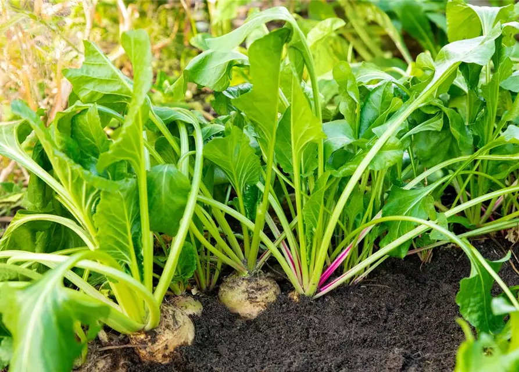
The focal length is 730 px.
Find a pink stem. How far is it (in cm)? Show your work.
Location: (344, 254)
Edges: (317, 287), (381, 211)
Size in the image = √((381 − 317)² + (287 − 211)²) = 99 px
True size ≈ 17.3 cm
Distance from the camera = focal length × true size ÷ size in the image = 730 × 17.3 ÷ 99 = 127.6 cm
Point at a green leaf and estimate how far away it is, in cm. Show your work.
Location: (136, 106)
Edges: (125, 160), (143, 31)
Size in the image = √((143 − 125)² + (160 − 31)²) = 130 px
True size ≈ 18.0 cm
Distance from the camera = focal length × true size ÷ size in the image = 730 × 18.0 ÷ 130 = 101.1 cm
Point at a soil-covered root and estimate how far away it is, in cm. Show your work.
Location: (165, 336)
Edges: (140, 357), (188, 317)
Size in the image = √((188 − 140)² + (357 − 317)²) = 62 px
True size ≈ 9.8 cm
Distance from the camera = focal length × true size ÷ size in the image = 730 × 9.8 ÷ 62 = 115.4 cm
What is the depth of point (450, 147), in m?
1.348
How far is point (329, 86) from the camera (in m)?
1.587
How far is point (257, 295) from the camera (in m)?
1.257
